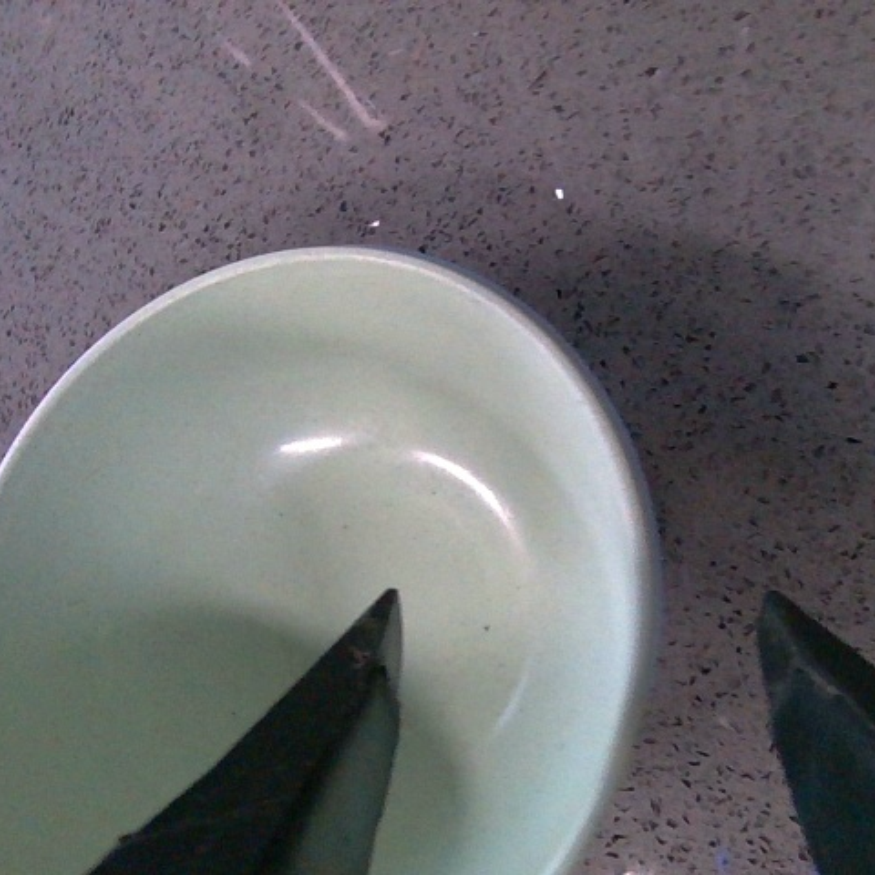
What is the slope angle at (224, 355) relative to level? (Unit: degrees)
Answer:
approx. 76°
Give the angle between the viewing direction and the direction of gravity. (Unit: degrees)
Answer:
approx. 24°
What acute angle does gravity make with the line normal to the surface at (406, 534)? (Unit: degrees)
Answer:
approx. 5°
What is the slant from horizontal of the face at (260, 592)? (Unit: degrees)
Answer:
approx. 51°
